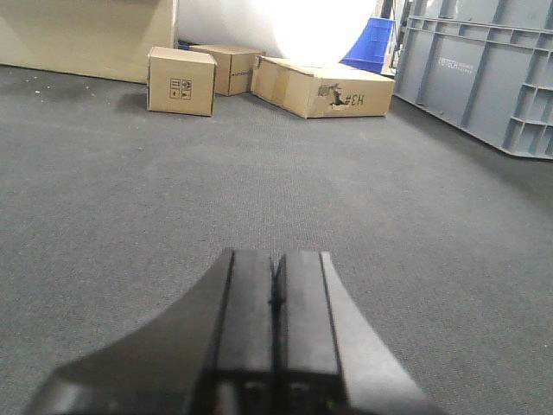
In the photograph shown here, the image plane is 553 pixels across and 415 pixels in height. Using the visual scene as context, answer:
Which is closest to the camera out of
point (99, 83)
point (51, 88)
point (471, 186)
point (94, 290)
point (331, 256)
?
point (94, 290)

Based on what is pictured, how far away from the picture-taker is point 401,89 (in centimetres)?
123.2

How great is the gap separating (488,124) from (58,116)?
795 millimetres

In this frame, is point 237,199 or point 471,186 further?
point 471,186

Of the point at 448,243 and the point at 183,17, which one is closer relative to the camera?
the point at 448,243

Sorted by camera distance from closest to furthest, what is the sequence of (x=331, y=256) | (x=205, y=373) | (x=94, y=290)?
(x=205, y=373), (x=94, y=290), (x=331, y=256)

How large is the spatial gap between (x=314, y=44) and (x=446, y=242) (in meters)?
0.798

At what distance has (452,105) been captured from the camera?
0.991 meters

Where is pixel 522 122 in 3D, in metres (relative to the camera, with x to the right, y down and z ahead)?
(0.458, -0.119, 0.773)

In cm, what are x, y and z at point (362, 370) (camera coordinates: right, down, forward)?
(1.7, 3.2, 7.6)

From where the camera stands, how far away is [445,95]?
3.358ft

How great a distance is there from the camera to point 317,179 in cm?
58.1

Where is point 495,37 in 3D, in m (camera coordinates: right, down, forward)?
(0.454, -0.300, 0.856)

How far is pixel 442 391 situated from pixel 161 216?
0.930 feet

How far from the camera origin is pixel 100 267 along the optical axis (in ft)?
1.108

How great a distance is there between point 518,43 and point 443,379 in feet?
2.409

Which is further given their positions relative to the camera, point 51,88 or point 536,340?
point 51,88

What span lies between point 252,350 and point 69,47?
1.015 m

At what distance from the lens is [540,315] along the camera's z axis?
1.188ft

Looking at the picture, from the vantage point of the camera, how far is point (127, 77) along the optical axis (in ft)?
3.171

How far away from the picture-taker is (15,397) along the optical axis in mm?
227

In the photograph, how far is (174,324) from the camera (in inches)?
3.31

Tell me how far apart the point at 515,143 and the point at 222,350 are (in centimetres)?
85.5
